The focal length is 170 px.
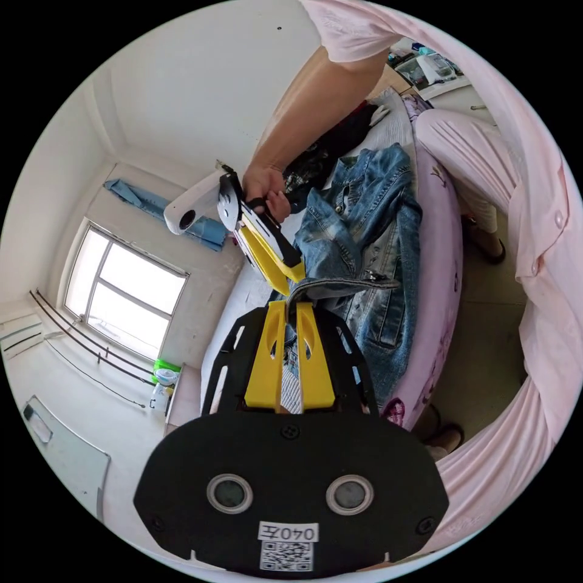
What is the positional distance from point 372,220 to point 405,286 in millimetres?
166

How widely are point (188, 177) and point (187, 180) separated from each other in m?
0.05

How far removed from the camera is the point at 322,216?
22.08 inches

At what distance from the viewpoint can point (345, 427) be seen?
0.05 metres

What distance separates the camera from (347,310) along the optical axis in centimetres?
31.1

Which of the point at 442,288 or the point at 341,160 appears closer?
the point at 442,288

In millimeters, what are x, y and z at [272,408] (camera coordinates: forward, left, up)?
(59, 9, -44)

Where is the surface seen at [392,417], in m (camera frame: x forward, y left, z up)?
(0.185, -0.141, -0.174)

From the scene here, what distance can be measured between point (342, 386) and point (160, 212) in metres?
2.78

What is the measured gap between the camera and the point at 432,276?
0.22 meters

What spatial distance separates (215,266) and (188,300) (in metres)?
0.61

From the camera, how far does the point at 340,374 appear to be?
72mm

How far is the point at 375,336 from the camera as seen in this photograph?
243 mm

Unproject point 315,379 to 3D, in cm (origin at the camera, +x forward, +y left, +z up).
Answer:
(7.0, -0.9, -3.7)

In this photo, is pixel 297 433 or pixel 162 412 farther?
pixel 162 412

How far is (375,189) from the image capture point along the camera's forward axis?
37.0 centimetres

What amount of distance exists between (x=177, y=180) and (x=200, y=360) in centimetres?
269.6

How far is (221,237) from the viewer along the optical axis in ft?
6.95

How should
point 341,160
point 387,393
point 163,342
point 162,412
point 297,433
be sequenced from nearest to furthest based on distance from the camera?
point 297,433
point 387,393
point 341,160
point 162,412
point 163,342

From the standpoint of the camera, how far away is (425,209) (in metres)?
0.26

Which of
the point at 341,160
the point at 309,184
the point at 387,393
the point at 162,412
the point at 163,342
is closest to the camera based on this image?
the point at 387,393

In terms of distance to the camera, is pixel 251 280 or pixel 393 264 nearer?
pixel 393 264

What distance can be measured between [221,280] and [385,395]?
2.43 m
